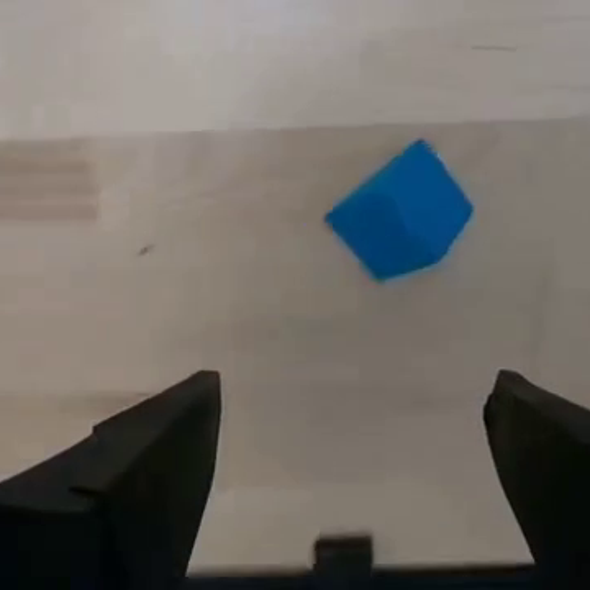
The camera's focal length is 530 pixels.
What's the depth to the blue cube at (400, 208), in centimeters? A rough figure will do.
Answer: Somewhere near 17 centimeters.
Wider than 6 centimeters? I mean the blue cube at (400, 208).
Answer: No.
